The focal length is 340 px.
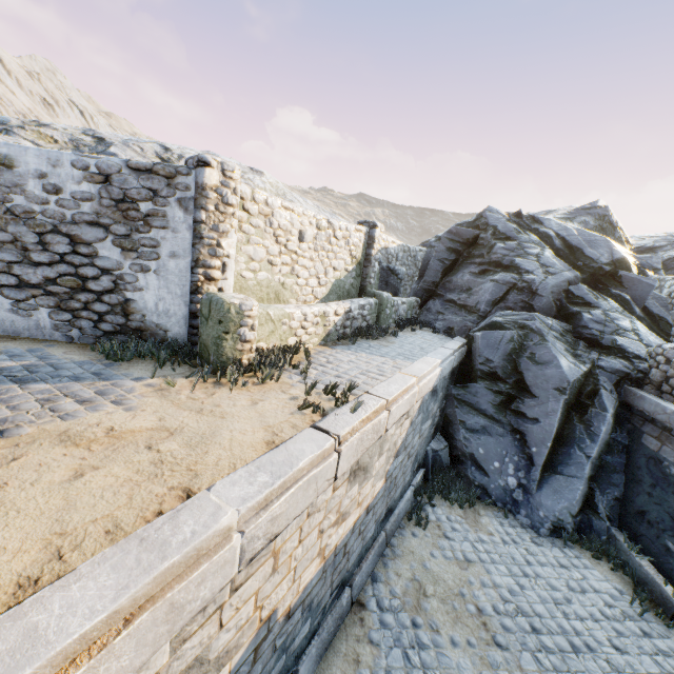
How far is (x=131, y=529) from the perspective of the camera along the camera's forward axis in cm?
231

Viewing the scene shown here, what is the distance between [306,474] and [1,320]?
583cm

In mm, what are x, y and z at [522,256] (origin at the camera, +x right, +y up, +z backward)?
(5878, 2548, -10656)

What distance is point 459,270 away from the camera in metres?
12.6

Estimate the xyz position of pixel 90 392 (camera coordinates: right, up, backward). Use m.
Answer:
(-2.98, -0.67, -4.07)

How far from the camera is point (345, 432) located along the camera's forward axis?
12.5 ft

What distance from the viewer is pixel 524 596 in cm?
597

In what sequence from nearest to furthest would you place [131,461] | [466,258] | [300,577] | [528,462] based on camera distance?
[131,461] → [300,577] → [528,462] → [466,258]

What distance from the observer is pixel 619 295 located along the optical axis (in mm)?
10023

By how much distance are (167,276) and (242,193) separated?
1932mm

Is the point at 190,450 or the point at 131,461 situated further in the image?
the point at 190,450

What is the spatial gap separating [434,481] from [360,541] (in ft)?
12.2

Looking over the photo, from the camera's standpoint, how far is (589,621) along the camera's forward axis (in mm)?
5684

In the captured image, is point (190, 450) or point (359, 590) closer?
point (190, 450)

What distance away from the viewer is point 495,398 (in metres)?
8.99

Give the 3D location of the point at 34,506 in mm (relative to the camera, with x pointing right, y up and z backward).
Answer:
(-2139, -1194, -2381)

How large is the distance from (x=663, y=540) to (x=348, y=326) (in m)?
7.72

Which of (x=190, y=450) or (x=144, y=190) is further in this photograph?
(x=144, y=190)

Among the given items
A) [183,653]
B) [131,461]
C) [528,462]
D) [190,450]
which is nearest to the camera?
[183,653]

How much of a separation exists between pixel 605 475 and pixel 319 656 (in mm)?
7392

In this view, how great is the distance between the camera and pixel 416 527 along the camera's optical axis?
23.6ft

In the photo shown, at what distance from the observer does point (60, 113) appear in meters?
52.7

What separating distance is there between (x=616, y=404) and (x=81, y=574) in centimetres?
1037
